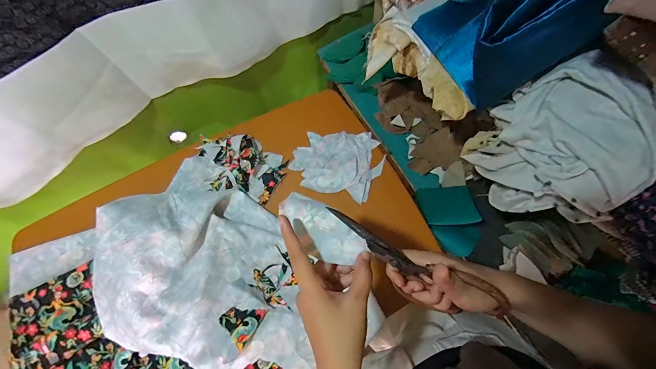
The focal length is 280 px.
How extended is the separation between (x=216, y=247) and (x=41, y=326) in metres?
0.321

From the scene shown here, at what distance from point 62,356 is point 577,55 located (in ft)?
2.886

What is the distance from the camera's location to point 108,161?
84.5 centimetres

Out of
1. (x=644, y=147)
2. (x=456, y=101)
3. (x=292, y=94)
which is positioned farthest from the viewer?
(x=292, y=94)

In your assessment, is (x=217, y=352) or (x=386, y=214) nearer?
(x=217, y=352)

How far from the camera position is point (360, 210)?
55.7 cm

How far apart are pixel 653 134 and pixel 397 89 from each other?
474mm

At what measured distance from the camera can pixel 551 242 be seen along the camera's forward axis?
559 mm

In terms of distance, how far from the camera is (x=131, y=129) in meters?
0.786

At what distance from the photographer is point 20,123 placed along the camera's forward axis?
0.590 meters

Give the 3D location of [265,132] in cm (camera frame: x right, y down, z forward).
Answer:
(-13.6, -11.4, 61.6)

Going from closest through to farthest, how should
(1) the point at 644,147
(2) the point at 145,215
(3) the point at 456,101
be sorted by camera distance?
(1) the point at 644,147 < (3) the point at 456,101 < (2) the point at 145,215

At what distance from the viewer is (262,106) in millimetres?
985

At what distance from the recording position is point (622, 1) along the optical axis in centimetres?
23.4

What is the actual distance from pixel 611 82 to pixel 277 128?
525mm

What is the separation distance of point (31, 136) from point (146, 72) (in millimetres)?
274

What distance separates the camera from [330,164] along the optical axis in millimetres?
581

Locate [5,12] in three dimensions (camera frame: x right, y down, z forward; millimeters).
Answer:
(-523, -278, 461)

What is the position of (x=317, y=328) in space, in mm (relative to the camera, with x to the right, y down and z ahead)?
(-9, 127, 252)

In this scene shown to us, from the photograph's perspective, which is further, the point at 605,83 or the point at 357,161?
the point at 357,161

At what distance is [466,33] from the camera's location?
40.9cm

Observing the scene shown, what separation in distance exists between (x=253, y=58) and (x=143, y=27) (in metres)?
0.246

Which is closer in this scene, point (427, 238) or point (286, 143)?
point (427, 238)
